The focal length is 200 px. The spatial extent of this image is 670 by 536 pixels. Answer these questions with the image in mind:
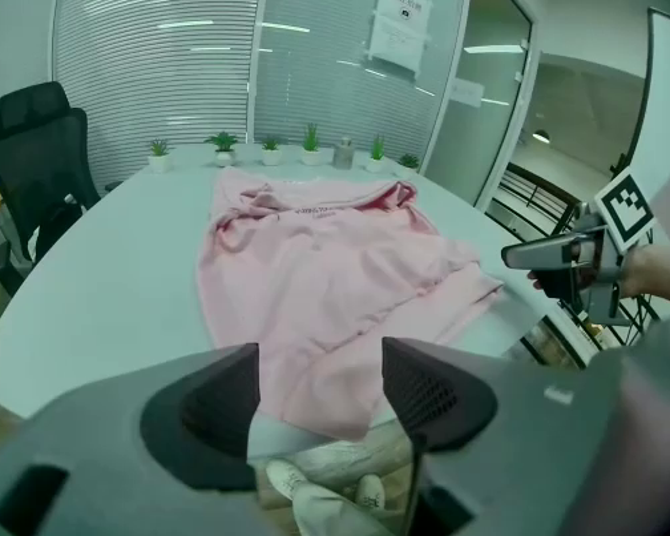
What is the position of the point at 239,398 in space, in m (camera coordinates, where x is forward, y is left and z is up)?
(0.068, 0.036, -0.052)

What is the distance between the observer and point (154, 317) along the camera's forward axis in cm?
14.2

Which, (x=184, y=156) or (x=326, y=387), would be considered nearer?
(x=326, y=387)

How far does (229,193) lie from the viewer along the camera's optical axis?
11.75 inches

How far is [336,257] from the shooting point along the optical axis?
24.0 centimetres

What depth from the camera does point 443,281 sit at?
234 mm

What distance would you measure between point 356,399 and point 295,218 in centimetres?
20.5

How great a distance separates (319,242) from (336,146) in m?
0.469

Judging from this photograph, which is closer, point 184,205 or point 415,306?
point 415,306

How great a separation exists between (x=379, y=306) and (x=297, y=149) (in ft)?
2.567

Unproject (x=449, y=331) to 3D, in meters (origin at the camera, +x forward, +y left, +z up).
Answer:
(0.195, -0.120, -0.068)

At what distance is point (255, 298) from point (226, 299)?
2.7 centimetres

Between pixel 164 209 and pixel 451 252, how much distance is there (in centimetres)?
46.2

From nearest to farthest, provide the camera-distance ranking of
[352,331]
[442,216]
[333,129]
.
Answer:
[352,331] < [442,216] < [333,129]

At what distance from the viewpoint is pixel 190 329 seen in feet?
0.480

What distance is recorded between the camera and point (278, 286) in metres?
0.188

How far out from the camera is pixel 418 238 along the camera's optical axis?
0.921 feet

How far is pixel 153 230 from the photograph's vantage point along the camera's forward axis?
22.1cm

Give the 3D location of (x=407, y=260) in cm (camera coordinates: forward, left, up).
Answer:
(23.1, -8.5, 0.9)

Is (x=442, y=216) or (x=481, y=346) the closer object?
(x=481, y=346)

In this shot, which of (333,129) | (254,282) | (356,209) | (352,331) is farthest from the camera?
(333,129)

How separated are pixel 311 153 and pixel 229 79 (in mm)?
601

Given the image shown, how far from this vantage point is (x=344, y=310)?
0.181 metres
